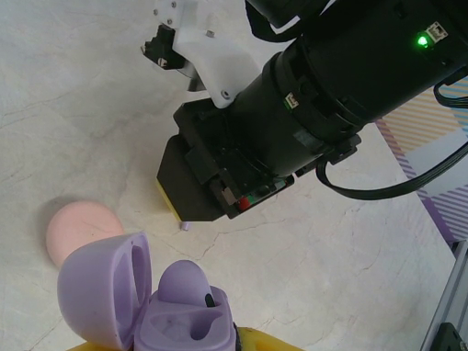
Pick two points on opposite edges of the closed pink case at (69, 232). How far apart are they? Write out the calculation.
True size ≈ 4.5 cm
Opposite edges: (46, 245), (110, 210)
Size in pixels = √((110 - 46)² + (245 - 210)²) = 73 px
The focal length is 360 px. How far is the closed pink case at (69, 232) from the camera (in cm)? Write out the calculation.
Distance from the camera = focal length · true size / size in pixels = 360 · 4.5 / 73 = 22.2 cm
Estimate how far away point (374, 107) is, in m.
0.161
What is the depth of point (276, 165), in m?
0.203
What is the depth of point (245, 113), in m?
0.197
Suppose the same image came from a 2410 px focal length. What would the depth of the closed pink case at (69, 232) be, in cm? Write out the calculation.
Distance from the camera = focal length · true size / size in pixels = 2410 · 4.5 / 73 = 148.6 cm
